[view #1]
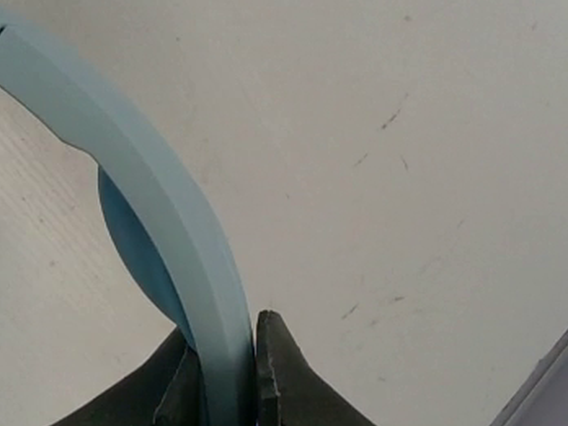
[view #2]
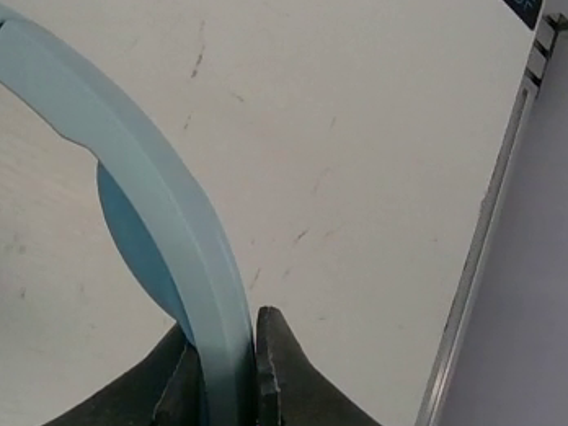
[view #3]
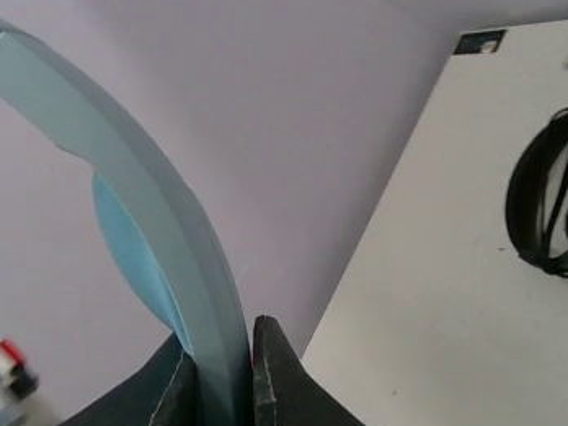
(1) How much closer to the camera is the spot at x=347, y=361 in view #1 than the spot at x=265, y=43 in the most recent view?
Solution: 48.5 cm
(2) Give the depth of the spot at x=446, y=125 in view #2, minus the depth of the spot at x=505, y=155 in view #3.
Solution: -27.8 cm
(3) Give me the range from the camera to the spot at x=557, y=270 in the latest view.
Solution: ~60.2 cm
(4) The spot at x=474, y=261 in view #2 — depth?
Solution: ~54.1 cm
